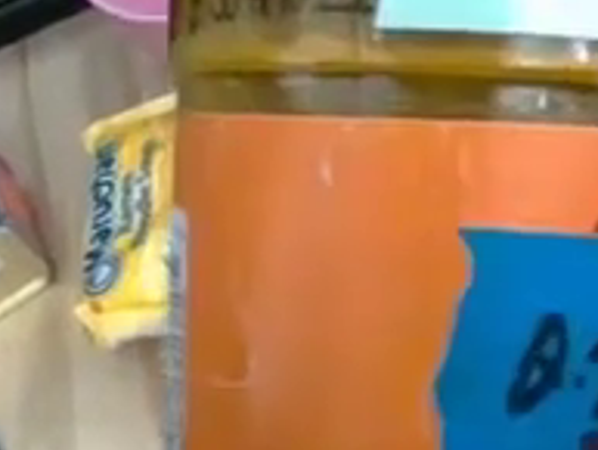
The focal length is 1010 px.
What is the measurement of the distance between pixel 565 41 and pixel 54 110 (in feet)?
1.67

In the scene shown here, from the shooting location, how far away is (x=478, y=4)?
7.4 cm

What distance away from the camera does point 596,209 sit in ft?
0.24

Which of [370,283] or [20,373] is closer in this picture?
[370,283]

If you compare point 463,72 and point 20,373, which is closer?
point 463,72

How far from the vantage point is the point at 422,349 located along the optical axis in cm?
7.3

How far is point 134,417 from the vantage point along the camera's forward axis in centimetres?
42.2

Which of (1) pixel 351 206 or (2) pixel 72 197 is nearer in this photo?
(1) pixel 351 206

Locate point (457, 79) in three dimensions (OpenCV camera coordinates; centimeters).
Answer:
(1.1, -1.0, 7.4)

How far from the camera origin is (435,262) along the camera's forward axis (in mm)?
73

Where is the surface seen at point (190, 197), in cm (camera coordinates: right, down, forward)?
(-0.9, -0.2, 8.4)

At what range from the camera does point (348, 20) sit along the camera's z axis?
0.07 m

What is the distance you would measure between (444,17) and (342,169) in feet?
0.04

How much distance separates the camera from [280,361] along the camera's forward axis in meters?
0.08

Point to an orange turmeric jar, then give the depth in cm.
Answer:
[438, 352], 7.3 cm

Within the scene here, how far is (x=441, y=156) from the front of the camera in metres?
0.07

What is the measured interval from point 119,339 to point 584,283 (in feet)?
1.18
